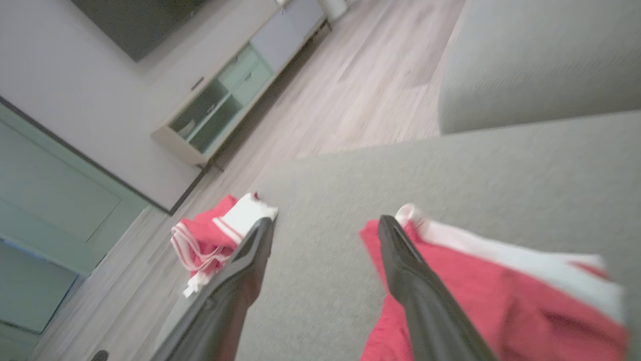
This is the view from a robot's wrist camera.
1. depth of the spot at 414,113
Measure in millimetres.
1081 mm
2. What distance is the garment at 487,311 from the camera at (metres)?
0.124 m
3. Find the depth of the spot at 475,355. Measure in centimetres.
5.2 cm
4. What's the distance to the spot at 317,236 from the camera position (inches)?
13.9 in
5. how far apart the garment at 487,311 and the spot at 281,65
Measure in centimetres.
259.9 cm
